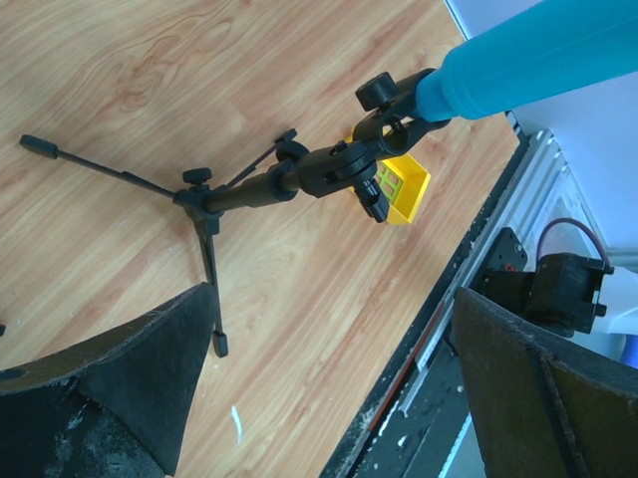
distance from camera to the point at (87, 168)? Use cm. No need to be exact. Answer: 32
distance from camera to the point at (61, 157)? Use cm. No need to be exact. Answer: 31
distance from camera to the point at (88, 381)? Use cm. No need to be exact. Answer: 7
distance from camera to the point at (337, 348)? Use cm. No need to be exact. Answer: 44
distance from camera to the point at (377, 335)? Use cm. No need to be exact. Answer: 47
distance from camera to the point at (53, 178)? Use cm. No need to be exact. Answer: 31
